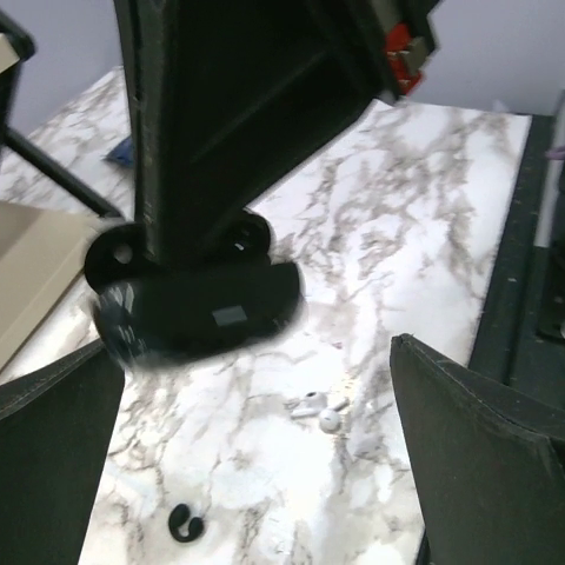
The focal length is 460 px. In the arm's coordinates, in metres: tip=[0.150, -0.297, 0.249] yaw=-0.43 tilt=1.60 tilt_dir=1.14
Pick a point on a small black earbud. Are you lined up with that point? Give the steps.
Small black earbud: pixel (181, 512)
Spot straight below the gripper: (257, 346)
Gap right in the image ≈ -0.093 m
Gap up in the image ≈ 0.015 m, ignoring height (the point only appears below the landing spot because of the viewpoint)
Image right, in the arm's axes = (cos(yaw), sin(yaw)) = (cos(-0.43), sin(-0.43)) = (0.909, -0.417)
Image up, in the arm's axes = (-sin(yaw), cos(yaw)) = (0.417, 0.909)
Move = gap right · image right + gap up · image up = -0.093 · (0.909, -0.417) + 0.015 · (0.417, 0.909) = (-0.078, 0.052) m
Goal = tip + move = (0.150, -0.297) + (-0.078, 0.052) = (0.072, -0.245) m
Distance to move = √((-0.078)² + 0.052²) = 0.094 m
Lined up (within 0.02 m)? 0.094 ≥ 0.02, so no
